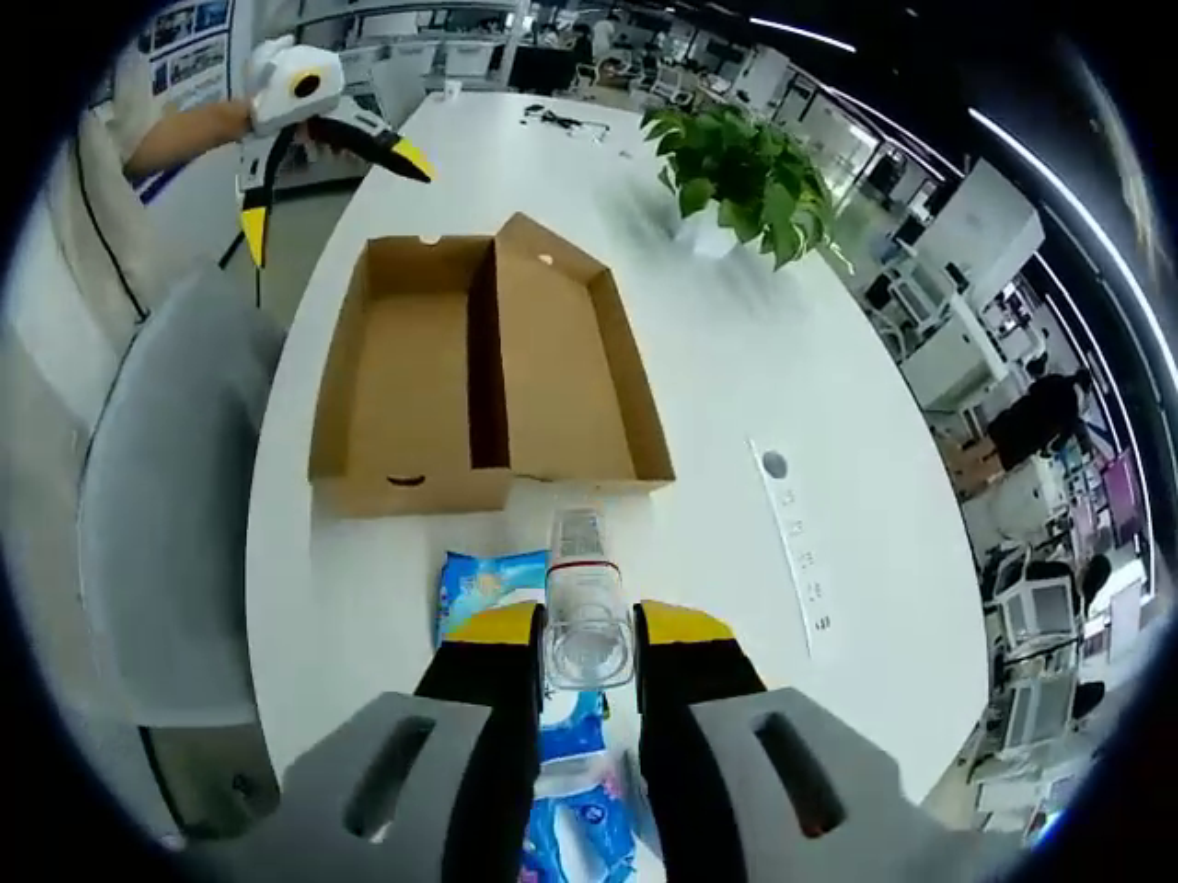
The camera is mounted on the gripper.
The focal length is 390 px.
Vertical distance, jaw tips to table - 20.8 cm
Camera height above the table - 33.9 cm
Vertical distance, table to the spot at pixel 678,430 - 0.0 cm
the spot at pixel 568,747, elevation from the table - 3.8 cm
